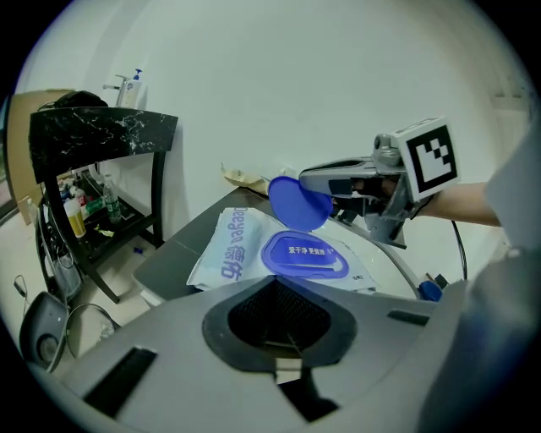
Which one is farther, camera-wise: the point at [187, 202] or the point at [353, 247]? point at [187, 202]
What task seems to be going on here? Someone seems to be using a hand-held gripper to open or close the blue lid of a wipes pack.
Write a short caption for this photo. A hand-held gripper works at the blue lid of a white and blue pack on a dark table.
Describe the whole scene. A white and blue pack with Chinese text lies on a dark surface, and a gripper with a black and white square marker is held over it next to a round blue flap. A person's arm comes in from the right. On the left are a black chair and some bottles, with a plain pale wall behind.
Tell which is farther away: the pack at [232, 249] or the spot at [299, 203]. spot at [299, 203]
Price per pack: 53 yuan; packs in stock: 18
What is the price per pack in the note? The note gives a price of 53 yuan per pack.
